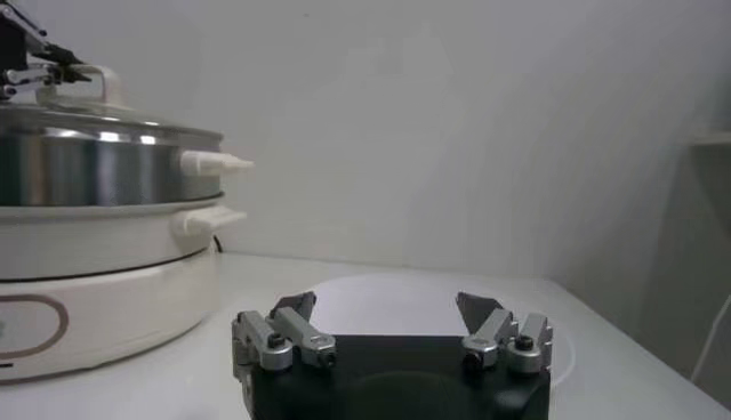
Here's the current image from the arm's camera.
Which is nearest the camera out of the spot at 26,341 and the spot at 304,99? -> spot at 26,341
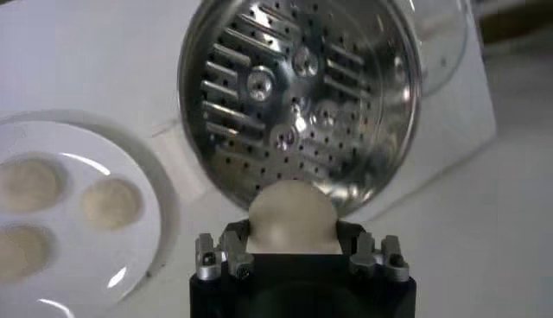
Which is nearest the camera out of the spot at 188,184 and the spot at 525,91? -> spot at 188,184
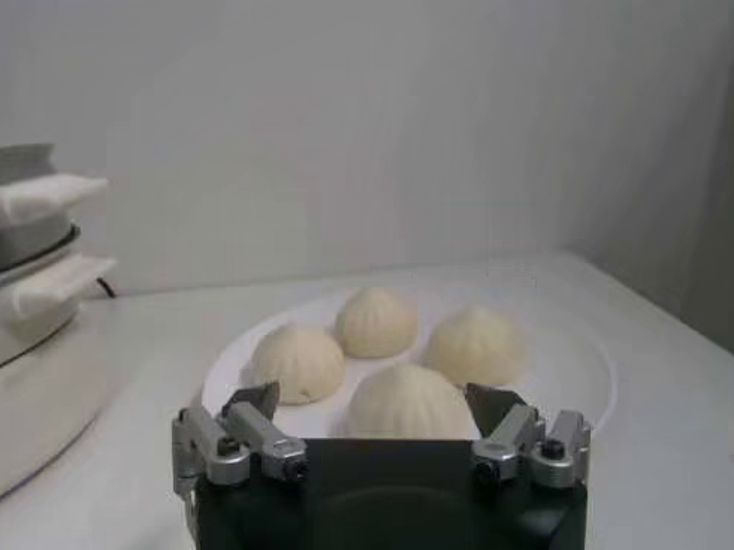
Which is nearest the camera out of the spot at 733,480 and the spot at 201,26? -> spot at 733,480
